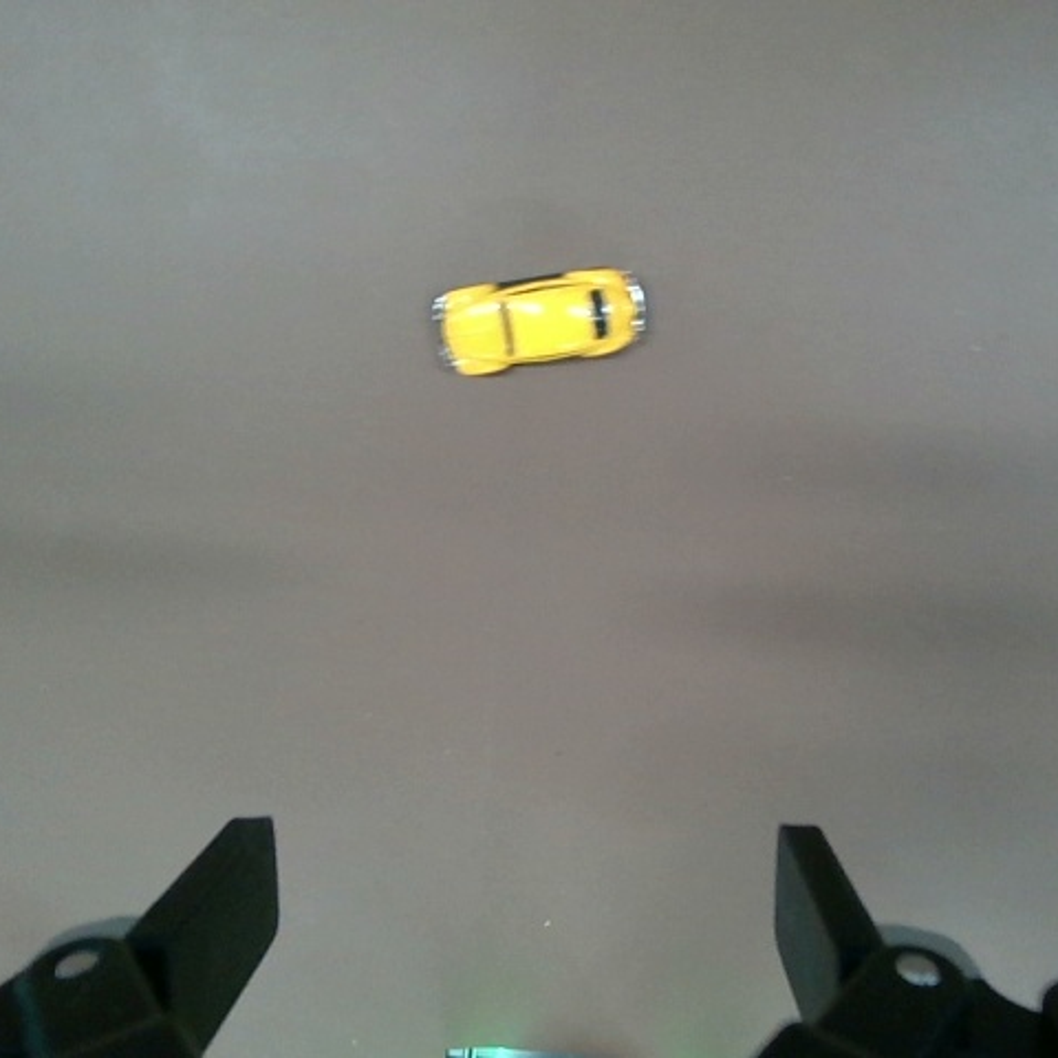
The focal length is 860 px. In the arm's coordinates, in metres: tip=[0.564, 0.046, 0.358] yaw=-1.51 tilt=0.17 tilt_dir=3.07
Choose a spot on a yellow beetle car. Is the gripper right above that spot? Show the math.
Yellow beetle car: pixel (536, 322)
Going straight down, the gripper lands at: (579, 461)
Error right in the image ≈ -0.020 m
Error up in the image ≈ 0.081 m
Image right, in the arm's axes = (cos(yaw), sin(yaw)) = (cos(-1.51), sin(-1.51)) = (0.061, -0.998)
Image up, in the arm's axes = (-sin(yaw), cos(yaw)) = (0.998, 0.061)
Move = error right × image right + error up × image up = -0.020 × (0.061, -0.998) + 0.081 × (0.998, 0.061) = (0.080, 0.025) m
Goal = tip + move = (0.564, 0.046) + (0.080, 0.025) = (0.644, 0.071) m
Distance to move = √(0.080² + 0.025²) = 0.084 m
Lined up (within 0.02 m)? 0.084 ≥ 0.02, so no
